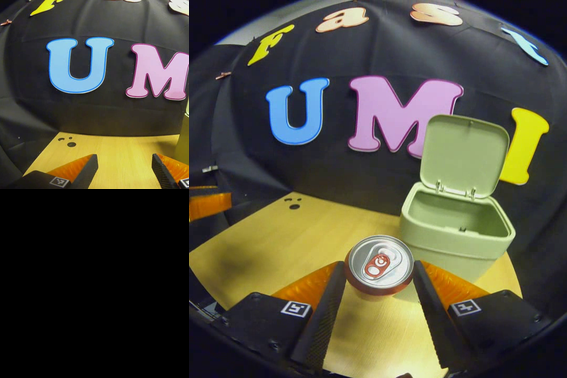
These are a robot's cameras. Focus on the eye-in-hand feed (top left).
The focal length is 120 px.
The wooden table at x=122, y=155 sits 449mm from the camera.
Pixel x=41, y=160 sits 418mm from the camera.
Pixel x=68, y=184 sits 62mm from the camera.
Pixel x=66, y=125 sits 632mm from the camera.
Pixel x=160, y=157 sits 99mm from the camera.
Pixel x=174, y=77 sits 459mm from the camera.
